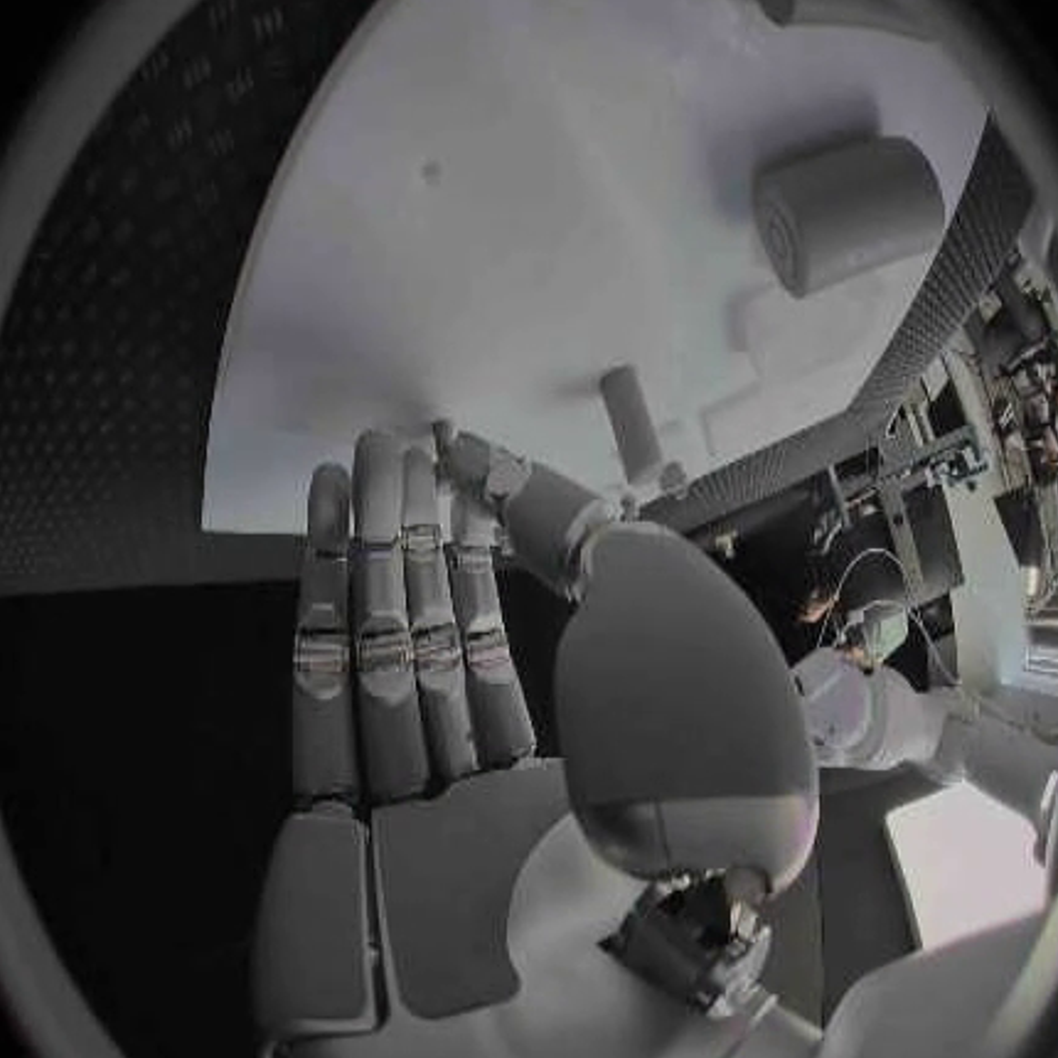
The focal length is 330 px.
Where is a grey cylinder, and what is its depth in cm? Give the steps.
Position in the image: (628, 414)
Endpoints: (616, 367), (648, 481)
Size in the image = √((648 − 616)² + (481 − 367)²) = 118 px
Real size ≈ 4.2 cm
Distance = focal length × real size / size in the image = 330 × 4.2 / 118 = 11.7 cm
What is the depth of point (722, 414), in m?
0.207
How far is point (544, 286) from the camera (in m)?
0.088
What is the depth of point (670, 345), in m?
0.132
